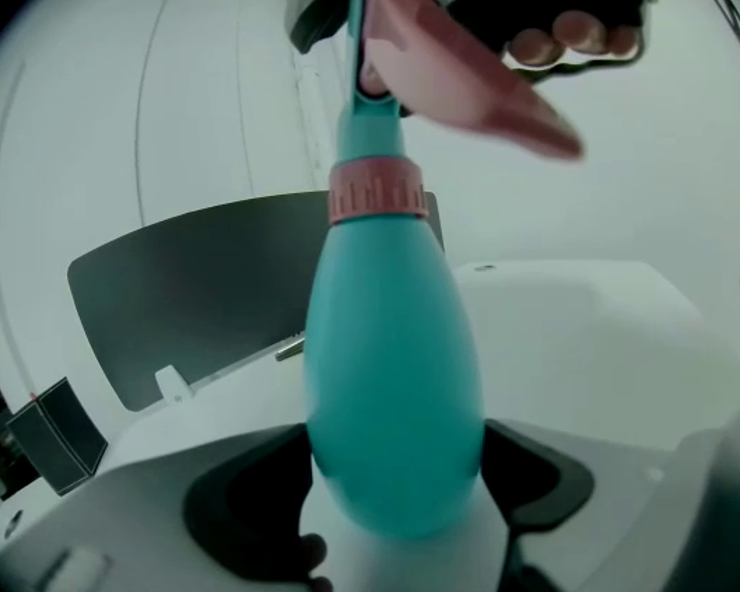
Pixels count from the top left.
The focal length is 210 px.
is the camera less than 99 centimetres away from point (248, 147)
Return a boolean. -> True
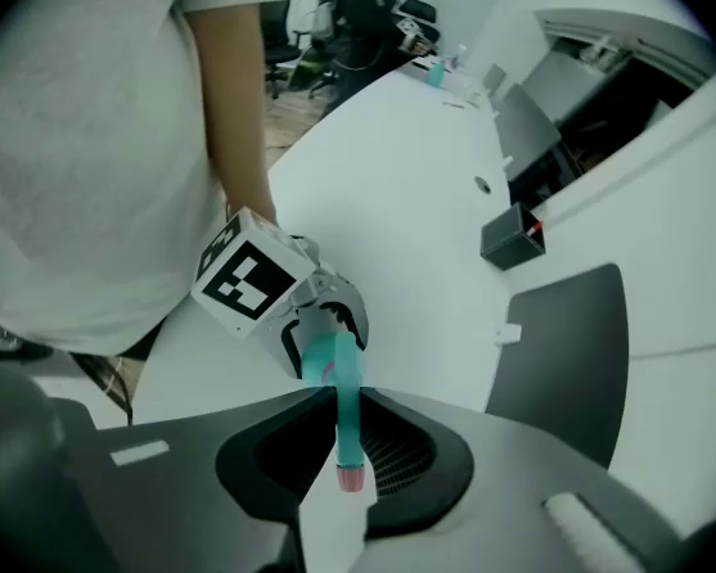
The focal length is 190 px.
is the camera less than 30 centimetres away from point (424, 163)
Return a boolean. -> False
